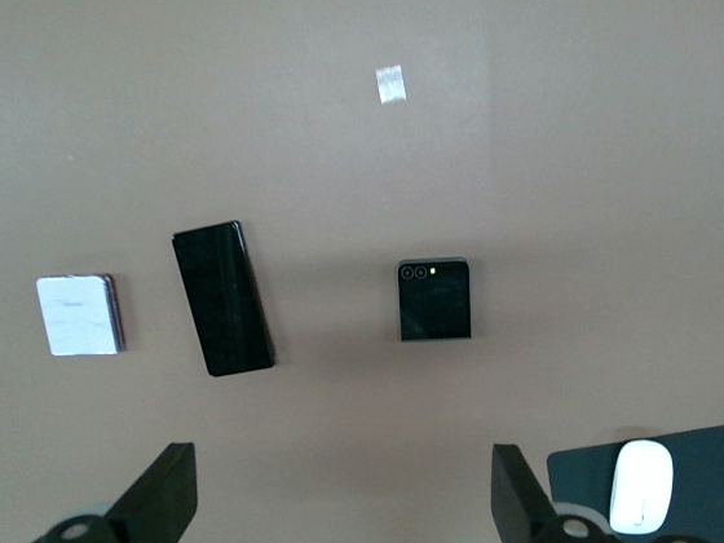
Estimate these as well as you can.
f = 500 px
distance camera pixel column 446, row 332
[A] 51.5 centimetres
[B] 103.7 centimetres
A
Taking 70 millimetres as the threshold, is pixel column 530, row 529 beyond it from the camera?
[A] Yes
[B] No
A
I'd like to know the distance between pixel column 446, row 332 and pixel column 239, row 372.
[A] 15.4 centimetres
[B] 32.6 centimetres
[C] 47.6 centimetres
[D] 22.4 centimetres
D
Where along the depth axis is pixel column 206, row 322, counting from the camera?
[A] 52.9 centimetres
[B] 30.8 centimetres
A
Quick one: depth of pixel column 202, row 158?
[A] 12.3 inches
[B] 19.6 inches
B
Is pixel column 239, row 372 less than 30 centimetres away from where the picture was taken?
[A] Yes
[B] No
B
